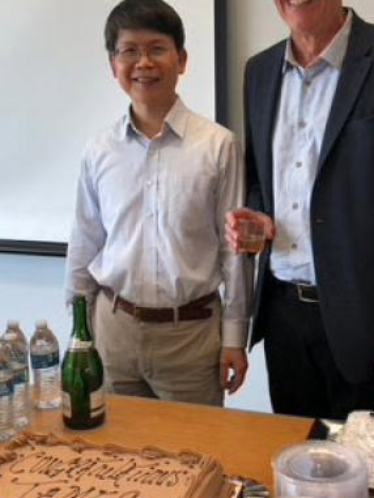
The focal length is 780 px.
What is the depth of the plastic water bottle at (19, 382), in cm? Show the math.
Edges: (11, 323), (26, 427)
Physical span ≈ 20.1 cm
Span in pixels = √((26 - 11)² + (427 - 323)²) = 105 px
Distance from the camera = focal length × physical span / span in pixels = 780 × 20.1 / 105 = 149.3 cm
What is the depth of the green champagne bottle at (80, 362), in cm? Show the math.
Edges: (80, 295), (84, 430)
Physical span ≈ 25.8 cm
Span in pixels = √((84 - 80)² + (430 - 295)²) = 135 px
Distance from the camera = focal length × physical span / span in pixels = 780 × 25.8 / 135 = 149.1 cm
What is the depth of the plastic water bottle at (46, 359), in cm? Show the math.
Edges: (43, 319), (45, 410)
Physical span ≈ 18.3 cm
Span in pixels = √((45 - 43)² + (410 - 319)²) = 91 px
Distance from the camera = focal length × physical span / span in pixels = 780 × 18.3 / 91 = 156.9 cm
